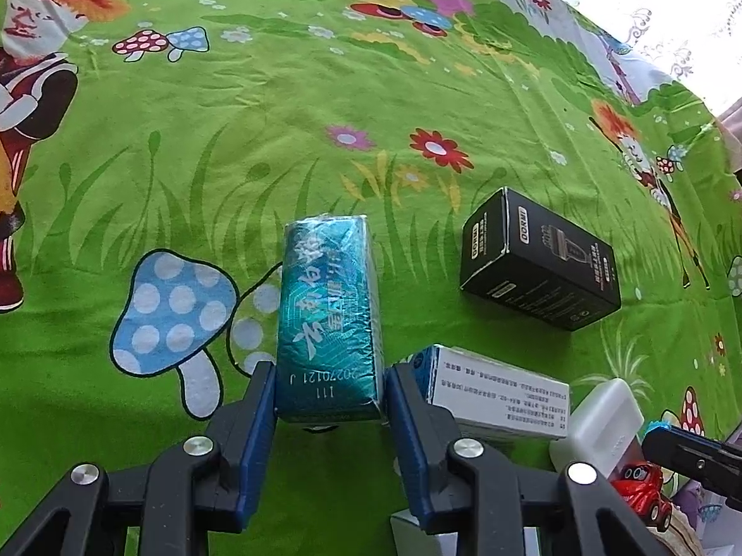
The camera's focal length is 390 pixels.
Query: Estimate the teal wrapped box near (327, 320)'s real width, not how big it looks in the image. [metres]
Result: That'd be about 0.029 m.
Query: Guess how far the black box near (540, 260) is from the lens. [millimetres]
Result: Approximately 153 mm.
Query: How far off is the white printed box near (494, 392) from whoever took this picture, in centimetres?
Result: The depth is 12.5 cm.
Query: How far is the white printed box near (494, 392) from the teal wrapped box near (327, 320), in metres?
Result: Just about 0.068 m.
